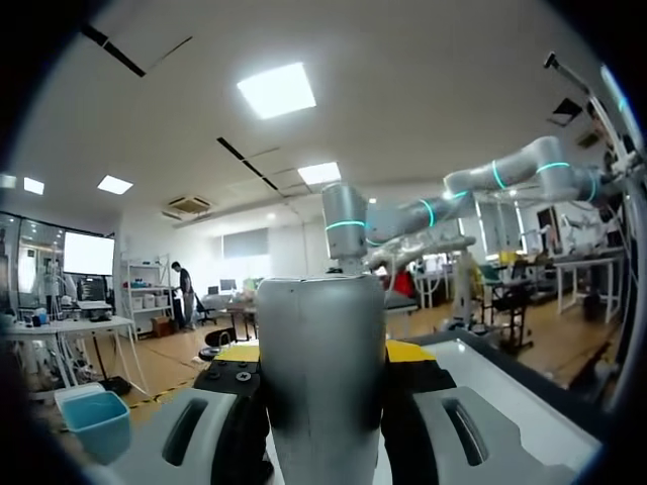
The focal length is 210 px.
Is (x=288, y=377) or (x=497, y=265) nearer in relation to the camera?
(x=288, y=377)

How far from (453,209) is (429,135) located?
7.805 feet

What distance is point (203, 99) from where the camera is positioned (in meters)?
1.35

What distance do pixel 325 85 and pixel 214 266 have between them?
498.8 cm

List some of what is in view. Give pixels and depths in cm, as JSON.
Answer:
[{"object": "probe", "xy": [320, 375], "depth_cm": 6.6}]

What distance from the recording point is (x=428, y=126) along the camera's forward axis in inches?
84.60

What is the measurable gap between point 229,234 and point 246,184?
2.25 m

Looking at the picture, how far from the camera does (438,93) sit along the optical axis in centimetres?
153.7

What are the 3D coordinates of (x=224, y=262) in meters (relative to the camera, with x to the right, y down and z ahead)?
(-2.644, 0.314, 5.024)

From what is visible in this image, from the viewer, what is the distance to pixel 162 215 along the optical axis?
3.67 m

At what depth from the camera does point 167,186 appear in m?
2.66

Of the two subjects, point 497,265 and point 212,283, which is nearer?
point 497,265

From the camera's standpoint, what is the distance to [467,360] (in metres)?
0.40

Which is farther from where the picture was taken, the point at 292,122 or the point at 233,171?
the point at 233,171

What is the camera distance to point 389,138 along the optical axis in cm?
245.5

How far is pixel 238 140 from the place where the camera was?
213.5 cm

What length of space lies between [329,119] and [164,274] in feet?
15.16

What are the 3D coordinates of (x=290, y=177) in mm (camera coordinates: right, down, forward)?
(-622, -1198, 3352)
